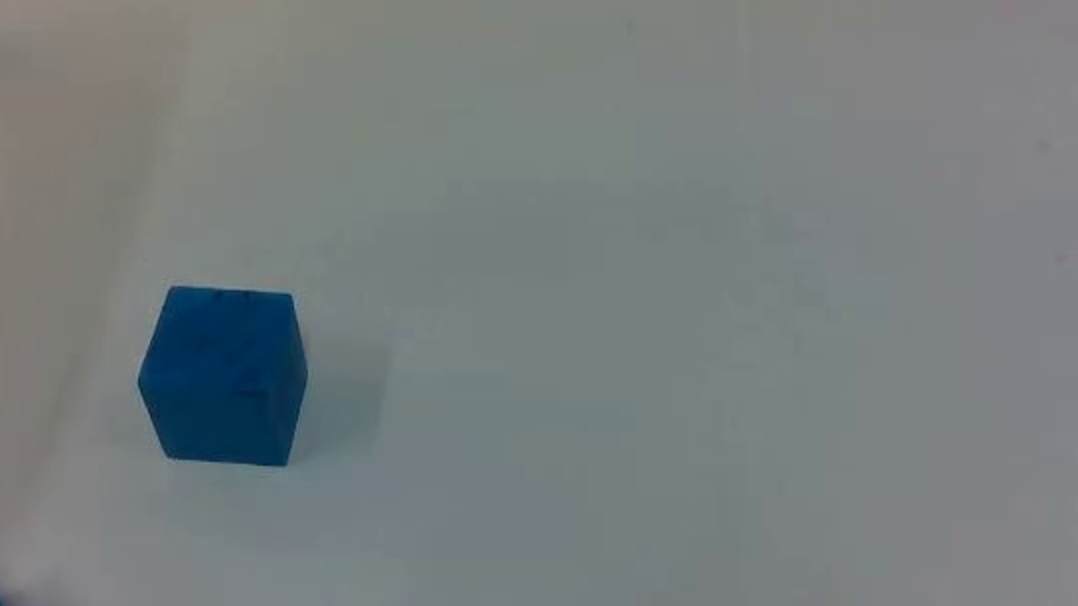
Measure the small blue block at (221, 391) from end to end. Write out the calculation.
True size ≈ 6.6 cm
Edge pixels: (217, 460), (228, 290)
Apparent size = √((228 - 217)² + (460 - 290)²) = 170 px
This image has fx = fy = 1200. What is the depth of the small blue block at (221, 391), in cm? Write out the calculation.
Distance = focal length · true size / apparent size = 1200 · 6.6 / 170 = 46.6 cm
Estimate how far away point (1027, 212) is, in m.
0.545
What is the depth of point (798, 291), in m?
0.521
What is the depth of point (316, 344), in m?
0.512
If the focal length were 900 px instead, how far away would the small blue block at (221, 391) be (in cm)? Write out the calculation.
Distance = focal length · true size / apparent size = 900 · 6.6 / 170 = 34.9 cm
